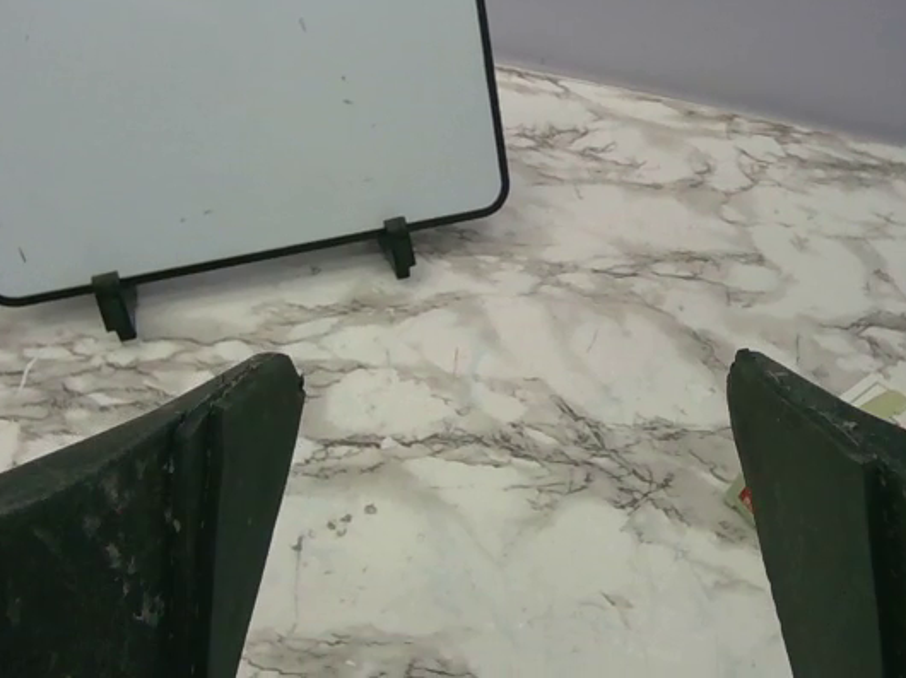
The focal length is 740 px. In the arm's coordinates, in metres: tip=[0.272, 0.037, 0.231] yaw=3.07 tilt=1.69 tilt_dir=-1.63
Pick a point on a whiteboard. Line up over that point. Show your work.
Whiteboard: pixel (188, 36)
Spot straight below the gripper: below the picture
Offset right in the picture ≈ -0.170 m
Offset up in the picture ≈ 0.278 m
Picture right, in the arm's axes = (cos(yaw), sin(yaw)) = (cos(3.07), sin(3.07)) = (-0.997, 0.072)
Picture up, in the arm's axes = (-sin(yaw), cos(yaw)) = (-0.072, -0.997)
Move = offset right * picture right + offset up * picture up = -0.170 * (-0.997, 0.072) + 0.278 * (-0.072, -0.997) = (0.149, -0.289) m
New position = tip + move = (0.272, 0.037) + (0.149, -0.289) = (0.421, -0.252) m
Distance to move = sqrt(0.149^2 + (-0.289)^2) = 0.325 m
Lined up already (within 0.02 m)? 0.325 >= 0.02, so no
